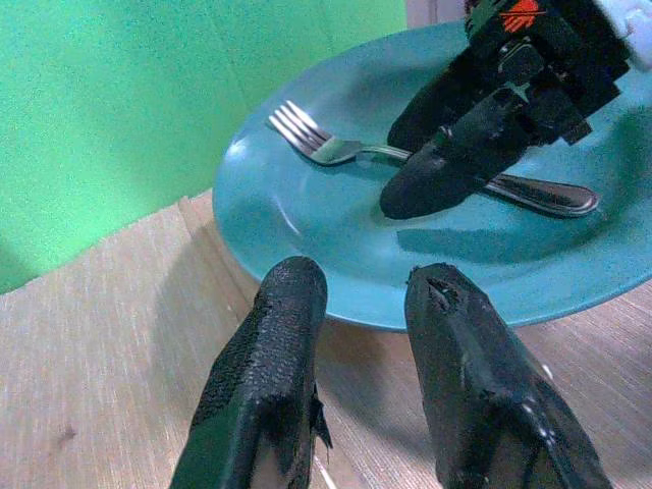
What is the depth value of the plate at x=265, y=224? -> 0.208 m
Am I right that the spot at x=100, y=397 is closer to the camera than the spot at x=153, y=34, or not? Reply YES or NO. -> YES
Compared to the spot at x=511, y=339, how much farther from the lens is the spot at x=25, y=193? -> 0.219 m
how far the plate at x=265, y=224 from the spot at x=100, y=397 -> 0.135 m
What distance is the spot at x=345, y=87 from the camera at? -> 0.271 m
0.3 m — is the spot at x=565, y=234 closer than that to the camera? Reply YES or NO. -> YES
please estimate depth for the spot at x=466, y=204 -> 0.202 m
